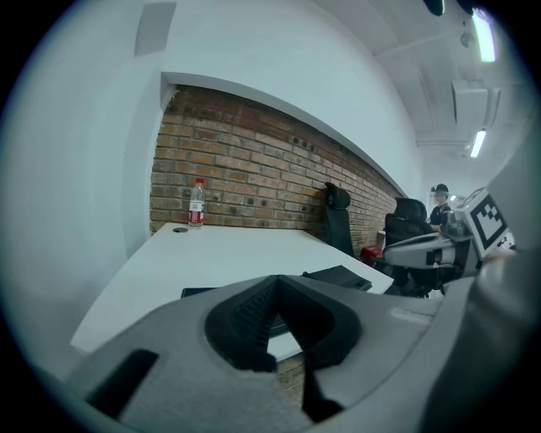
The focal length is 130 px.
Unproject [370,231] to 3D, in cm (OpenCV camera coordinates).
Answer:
(120.1, 21.1, 137.4)

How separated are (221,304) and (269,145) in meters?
0.73

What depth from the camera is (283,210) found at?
773 millimetres

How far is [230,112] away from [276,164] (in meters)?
0.37

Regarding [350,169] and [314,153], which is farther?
[350,169]

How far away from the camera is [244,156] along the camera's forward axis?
0.61 meters

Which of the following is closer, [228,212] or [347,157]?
[228,212]

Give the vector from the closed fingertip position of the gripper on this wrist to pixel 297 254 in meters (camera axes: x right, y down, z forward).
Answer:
(0.084, 0.101, 0.371)

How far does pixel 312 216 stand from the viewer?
881 mm

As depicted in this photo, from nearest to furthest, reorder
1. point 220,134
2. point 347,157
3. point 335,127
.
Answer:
point 220,134
point 335,127
point 347,157

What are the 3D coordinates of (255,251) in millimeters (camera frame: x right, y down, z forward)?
(-66, 132, 443)

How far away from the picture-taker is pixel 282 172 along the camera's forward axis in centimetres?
71.9

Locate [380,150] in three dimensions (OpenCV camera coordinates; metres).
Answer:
(1.010, -0.604, 0.934)

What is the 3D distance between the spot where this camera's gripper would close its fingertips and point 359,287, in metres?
0.27

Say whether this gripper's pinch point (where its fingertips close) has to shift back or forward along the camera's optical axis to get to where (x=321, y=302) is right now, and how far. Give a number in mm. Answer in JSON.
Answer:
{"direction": "back", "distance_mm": 47}

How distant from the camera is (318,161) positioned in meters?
0.81

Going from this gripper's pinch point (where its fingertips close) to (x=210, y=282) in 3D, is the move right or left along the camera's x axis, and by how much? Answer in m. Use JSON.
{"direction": "left", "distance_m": 0.151}

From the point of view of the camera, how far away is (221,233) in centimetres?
53.8

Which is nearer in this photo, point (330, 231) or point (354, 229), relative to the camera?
point (330, 231)

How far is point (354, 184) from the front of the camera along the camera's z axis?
1.04 meters

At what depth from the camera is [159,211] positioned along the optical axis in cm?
49.0

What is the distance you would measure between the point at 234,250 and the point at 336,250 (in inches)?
18.37

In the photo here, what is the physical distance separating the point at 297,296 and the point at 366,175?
57.09 inches

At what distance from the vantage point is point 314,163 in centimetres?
80.4

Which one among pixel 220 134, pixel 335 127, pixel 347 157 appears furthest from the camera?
pixel 347 157

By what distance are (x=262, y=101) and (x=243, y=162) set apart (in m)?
0.33

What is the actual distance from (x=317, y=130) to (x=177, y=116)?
2.718 ft
